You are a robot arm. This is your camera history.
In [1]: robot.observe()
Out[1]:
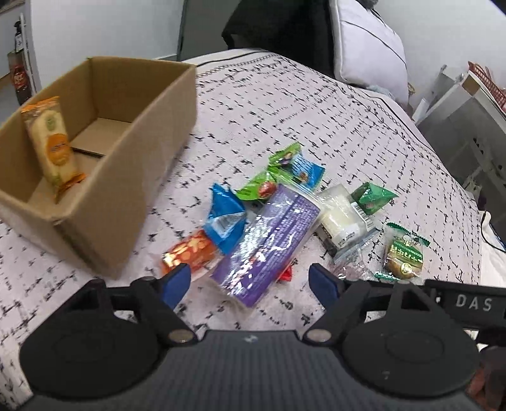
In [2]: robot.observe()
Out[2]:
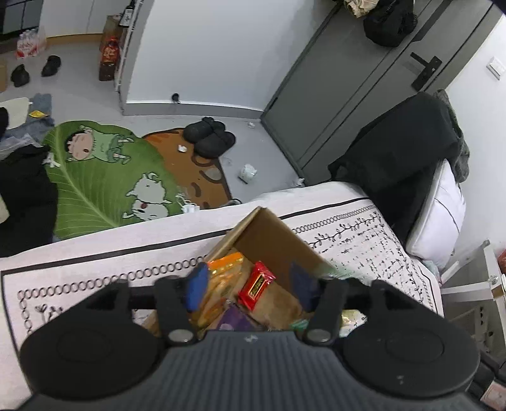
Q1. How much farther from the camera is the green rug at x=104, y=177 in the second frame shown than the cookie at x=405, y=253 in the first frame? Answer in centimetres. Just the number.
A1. 55.6

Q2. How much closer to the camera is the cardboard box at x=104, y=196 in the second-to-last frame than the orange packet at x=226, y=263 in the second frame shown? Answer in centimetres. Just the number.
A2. 9.5

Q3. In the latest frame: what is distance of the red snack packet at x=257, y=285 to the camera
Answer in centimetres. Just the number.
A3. 28.5

